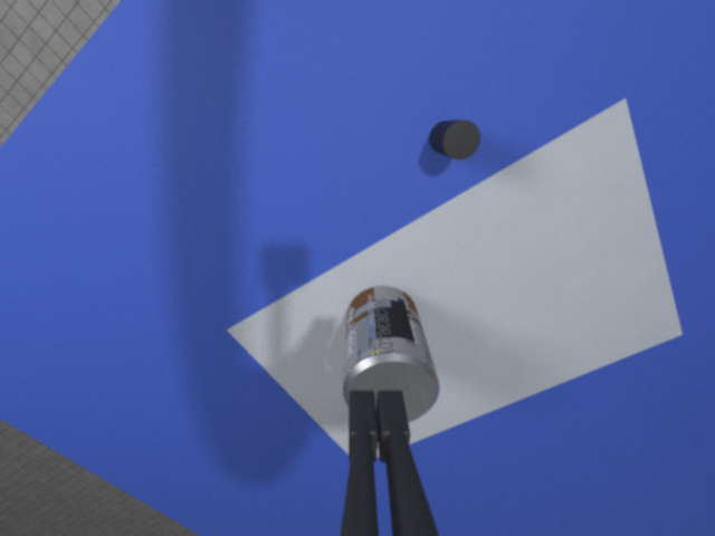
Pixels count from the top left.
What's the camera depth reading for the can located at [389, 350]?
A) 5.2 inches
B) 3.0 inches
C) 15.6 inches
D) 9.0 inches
D)
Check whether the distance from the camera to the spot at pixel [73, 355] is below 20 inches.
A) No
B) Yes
B)
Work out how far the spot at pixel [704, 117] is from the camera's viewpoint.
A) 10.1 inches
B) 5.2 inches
A)
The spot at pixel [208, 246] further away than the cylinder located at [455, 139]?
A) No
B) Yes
B)
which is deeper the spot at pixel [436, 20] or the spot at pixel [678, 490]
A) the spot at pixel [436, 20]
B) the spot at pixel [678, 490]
B)
